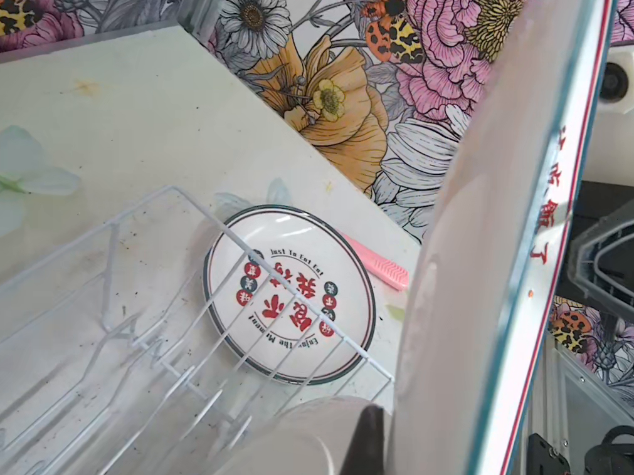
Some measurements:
The surface at (x=305, y=180) lies at roughly 24 inches from the camera.
The surface at (x=153, y=249) is at a depth of 18 inches.
The surface at (x=374, y=432) is at a depth of 3 inches.
The surface at (x=374, y=432) lies at a distance from the surface at (x=305, y=180) of about 21 inches.
The surface at (x=1, y=110) sits 18 inches from the camera.
Seen from the camera, the surface at (x=236, y=366) lies at a depth of 15 inches.
Seen from the camera, the surface at (x=384, y=277) lies at a depth of 22 inches.
